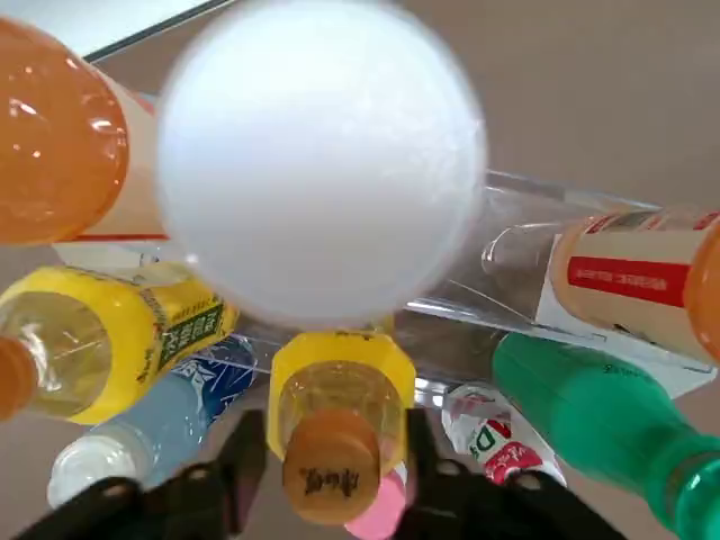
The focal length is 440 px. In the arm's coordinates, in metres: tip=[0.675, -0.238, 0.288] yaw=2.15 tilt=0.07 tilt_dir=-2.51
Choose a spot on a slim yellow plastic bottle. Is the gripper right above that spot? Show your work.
Slim yellow plastic bottle: at (88, 338)
Where the gripper would land: (337, 424)
Offset right in the picture ≈ -0.092 m
Offset up in the picture ≈ 0.030 m
Picture right, in the arm's axes = (cos(yaw), sin(yaw)) = (cos(2.15), sin(2.15)) = (-0.547, 0.837)
Picture up, in the arm's axes = (-sin(yaw), cos(yaw)) = (-0.837, -0.547)
Move = offset right × picture right + offset up × picture up = -0.092 × (-0.547, 0.837) + 0.030 × (-0.837, -0.547) = (0.025, -0.093) m
Target = tip + move = (0.675, -0.238) + (0.025, -0.093) = (0.700, -0.331) m
Length of the move = √(0.025² + (-0.093)²) = 0.096 m
Lined up (within 0.02 m)? 0.096 ≥ 0.02, so no
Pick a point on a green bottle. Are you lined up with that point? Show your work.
Green bottle: at (601, 411)
Where the gripper would land: (337, 424)
Offset right in the picture ≈ 0.126 m
Offset up in the picture ≈ -0.016 m (measured in the arm's xy plane; from this camera angle, the point appears above the landing spot)
Picture right, in the arm's axes = (cos(yaw), sin(yaw)) = (cos(2.15), sin(2.15)) = (-0.547, 0.837)
Picture up, in the arm's axes = (-sin(yaw), cos(yaw)) = (-0.837, -0.547)
Move = offset right × picture right + offset up × picture up = 0.126 × (-0.547, 0.837) + (-0.016) × (-0.837, -0.547) = (-0.056, 0.114) m
Target = tip + move = (0.675, -0.238) + (-0.056, 0.114) = (0.619, -0.124) m
Length of the move = √((-0.056)² + 0.114²) = 0.127 m
Lined up (within 0.02 m)? 0.127 ≥ 0.02, so no
